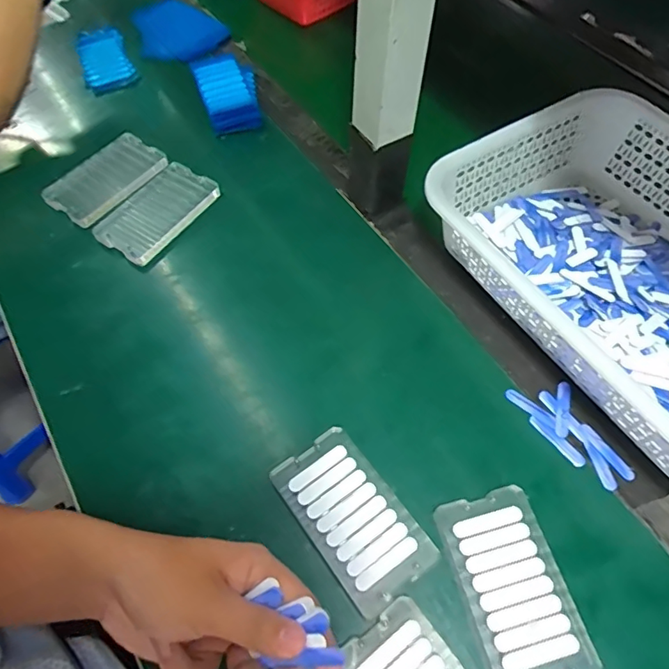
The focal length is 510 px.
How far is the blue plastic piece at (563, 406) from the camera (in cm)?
42.3
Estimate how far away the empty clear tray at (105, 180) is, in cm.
54.0
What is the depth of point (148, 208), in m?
0.520
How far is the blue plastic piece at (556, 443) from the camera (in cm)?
41.1
